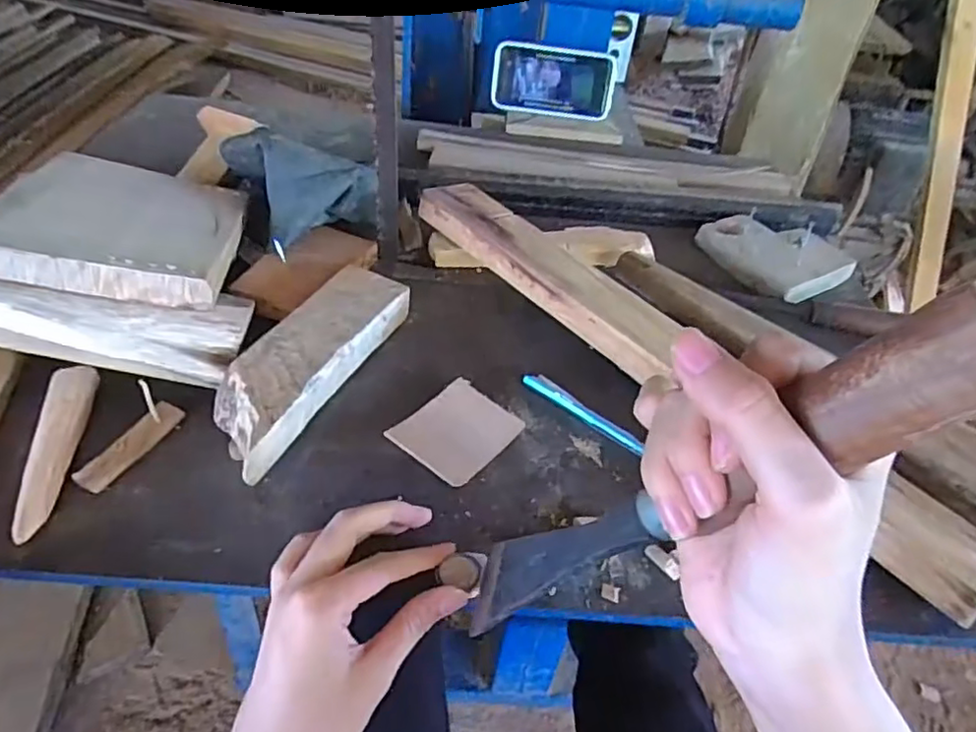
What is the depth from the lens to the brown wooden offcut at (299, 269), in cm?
52.2
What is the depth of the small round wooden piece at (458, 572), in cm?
34.7
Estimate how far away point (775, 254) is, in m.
0.61
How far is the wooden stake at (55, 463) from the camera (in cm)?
37.2
